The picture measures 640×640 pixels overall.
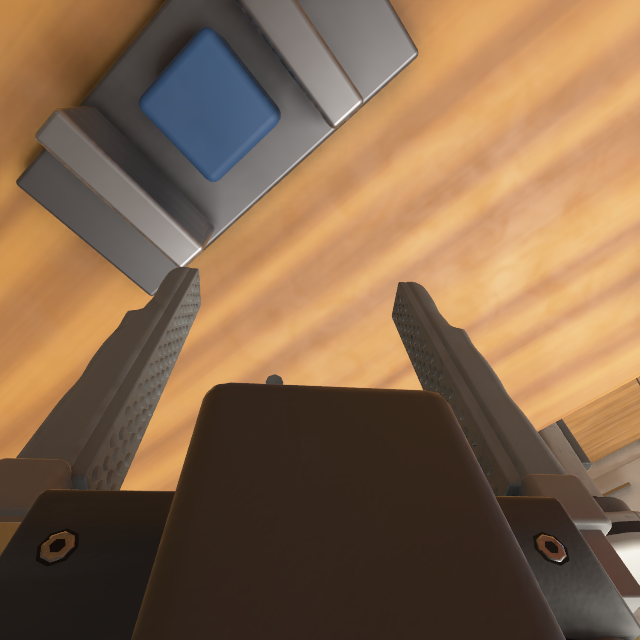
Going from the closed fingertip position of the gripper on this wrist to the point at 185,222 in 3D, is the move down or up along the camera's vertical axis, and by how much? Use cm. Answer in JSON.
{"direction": "up", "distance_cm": 4.2}

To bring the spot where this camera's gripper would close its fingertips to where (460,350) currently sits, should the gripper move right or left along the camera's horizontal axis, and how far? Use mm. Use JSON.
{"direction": "right", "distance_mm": 51}

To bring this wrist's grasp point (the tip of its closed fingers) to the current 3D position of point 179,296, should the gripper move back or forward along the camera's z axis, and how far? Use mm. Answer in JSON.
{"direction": "back", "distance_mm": 31}

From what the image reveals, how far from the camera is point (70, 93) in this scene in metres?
0.229

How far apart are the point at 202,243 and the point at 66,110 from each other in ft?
0.276

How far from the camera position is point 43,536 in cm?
5.3

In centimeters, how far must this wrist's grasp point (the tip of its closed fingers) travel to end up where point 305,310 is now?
13.8

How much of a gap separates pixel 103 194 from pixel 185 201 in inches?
1.83

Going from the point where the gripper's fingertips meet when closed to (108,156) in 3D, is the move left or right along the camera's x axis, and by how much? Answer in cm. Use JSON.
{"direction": "left", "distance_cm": 9.3}

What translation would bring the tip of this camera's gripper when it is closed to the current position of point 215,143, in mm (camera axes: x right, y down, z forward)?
(-43, -75, 29)

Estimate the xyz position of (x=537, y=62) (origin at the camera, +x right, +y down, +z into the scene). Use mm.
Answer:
(126, -149, 234)

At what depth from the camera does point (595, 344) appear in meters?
0.338

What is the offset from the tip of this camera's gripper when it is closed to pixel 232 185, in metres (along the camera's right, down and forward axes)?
(-0.044, -0.069, 0.073)

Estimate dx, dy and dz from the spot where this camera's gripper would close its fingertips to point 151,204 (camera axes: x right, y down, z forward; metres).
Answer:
(-0.077, -0.048, 0.037)

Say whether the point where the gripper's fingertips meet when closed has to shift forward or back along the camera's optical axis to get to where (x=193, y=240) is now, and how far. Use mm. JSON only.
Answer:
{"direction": "forward", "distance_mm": 48}

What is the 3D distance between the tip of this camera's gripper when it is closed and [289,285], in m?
0.129

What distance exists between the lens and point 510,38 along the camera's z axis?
0.228 metres

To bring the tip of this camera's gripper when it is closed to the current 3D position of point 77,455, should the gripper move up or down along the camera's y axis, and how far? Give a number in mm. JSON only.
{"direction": "down", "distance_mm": 37}

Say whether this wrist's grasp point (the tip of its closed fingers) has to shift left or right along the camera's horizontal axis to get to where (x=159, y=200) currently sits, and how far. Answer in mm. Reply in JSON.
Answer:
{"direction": "left", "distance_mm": 75}

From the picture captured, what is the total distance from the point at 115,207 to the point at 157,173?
3.7 centimetres
